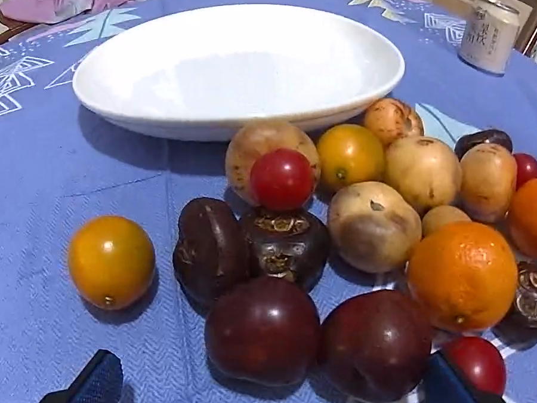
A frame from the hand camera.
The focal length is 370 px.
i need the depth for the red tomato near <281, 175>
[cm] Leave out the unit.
14.8

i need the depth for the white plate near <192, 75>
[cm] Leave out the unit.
27.3

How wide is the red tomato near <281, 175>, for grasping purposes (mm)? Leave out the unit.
27

